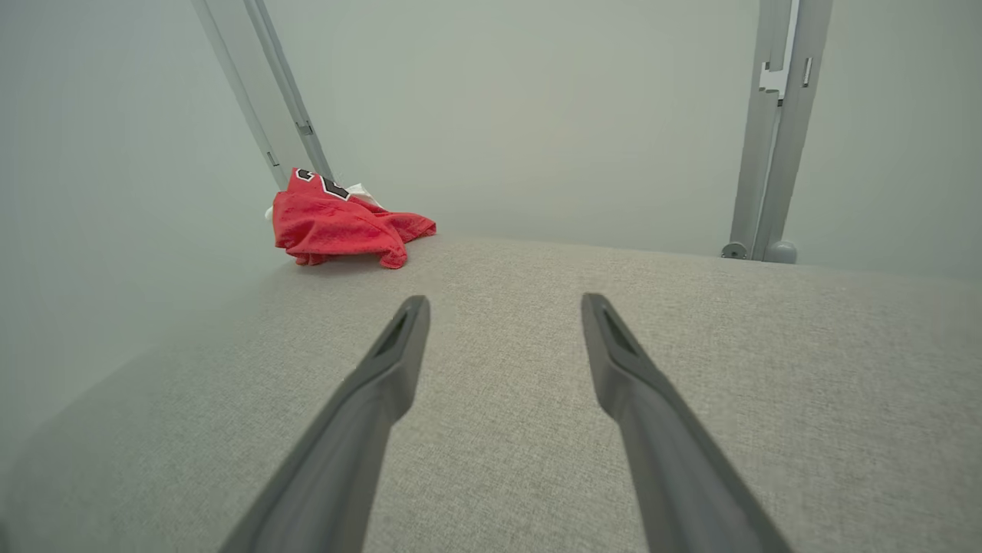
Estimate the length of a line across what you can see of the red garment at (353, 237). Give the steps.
True size: about 18.8 cm
Endpoints: (273, 205), (406, 258)
Size in the image = sqrt((406 - 273)^2 + (258 - 205)^2) = 143 px
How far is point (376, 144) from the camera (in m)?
0.914
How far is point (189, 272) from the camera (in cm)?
80.4
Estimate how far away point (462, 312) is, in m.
0.355
